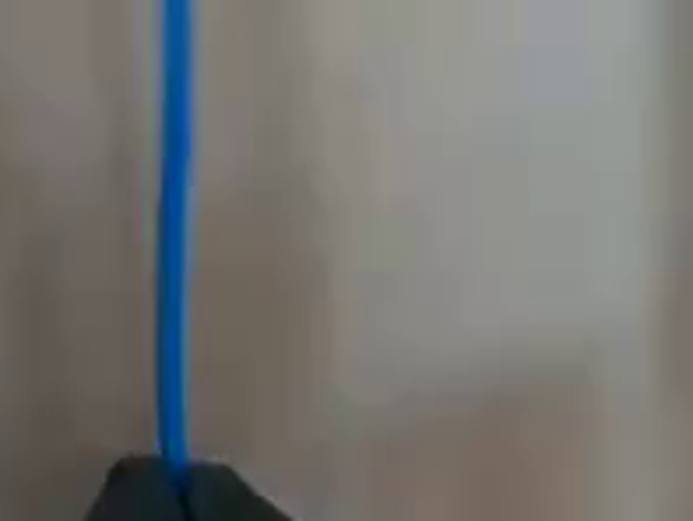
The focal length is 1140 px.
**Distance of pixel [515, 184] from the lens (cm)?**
12.1

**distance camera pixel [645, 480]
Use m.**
0.134

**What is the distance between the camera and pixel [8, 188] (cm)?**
9.8

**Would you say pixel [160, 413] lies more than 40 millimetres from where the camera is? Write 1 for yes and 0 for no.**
1

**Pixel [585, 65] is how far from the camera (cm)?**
12.2

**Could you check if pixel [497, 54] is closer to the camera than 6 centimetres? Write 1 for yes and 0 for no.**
0

